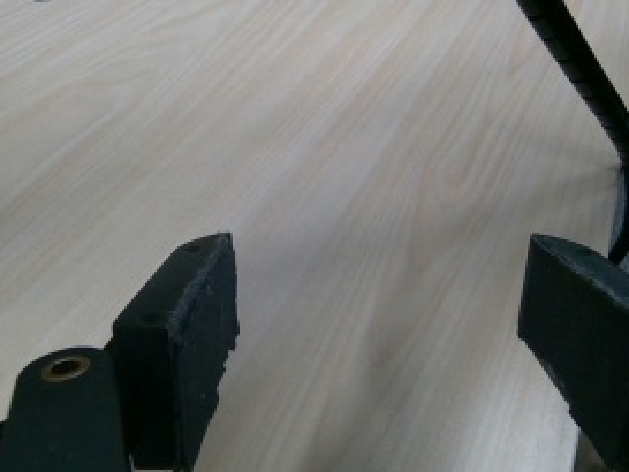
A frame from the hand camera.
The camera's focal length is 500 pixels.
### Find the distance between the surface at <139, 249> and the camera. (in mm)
Approximately 191 mm.

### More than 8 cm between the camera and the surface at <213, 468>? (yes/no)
Yes.

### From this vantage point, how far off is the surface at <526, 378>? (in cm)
Roughly 16.5 cm from the viewpoint.

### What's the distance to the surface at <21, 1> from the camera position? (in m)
Close to 0.291 m.

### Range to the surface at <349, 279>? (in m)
Close to 0.187 m.

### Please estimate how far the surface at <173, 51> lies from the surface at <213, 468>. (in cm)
It comes to 21.3 cm.

